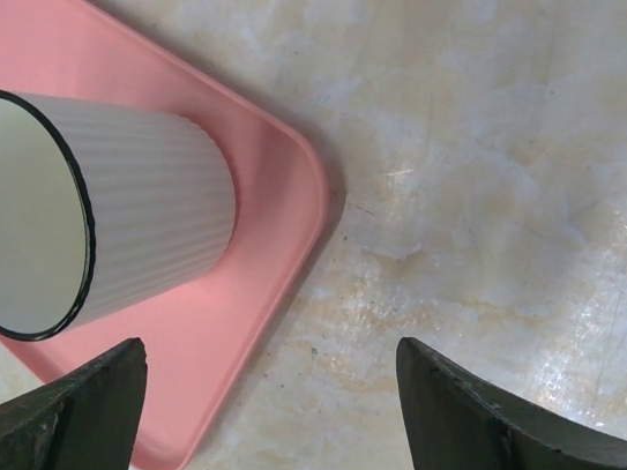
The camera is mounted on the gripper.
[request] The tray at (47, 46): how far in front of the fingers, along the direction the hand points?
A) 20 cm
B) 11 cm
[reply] A
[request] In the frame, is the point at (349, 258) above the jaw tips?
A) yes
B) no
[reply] A
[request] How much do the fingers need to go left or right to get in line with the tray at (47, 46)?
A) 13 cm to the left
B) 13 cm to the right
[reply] A
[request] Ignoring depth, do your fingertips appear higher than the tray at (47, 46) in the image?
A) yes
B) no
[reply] B
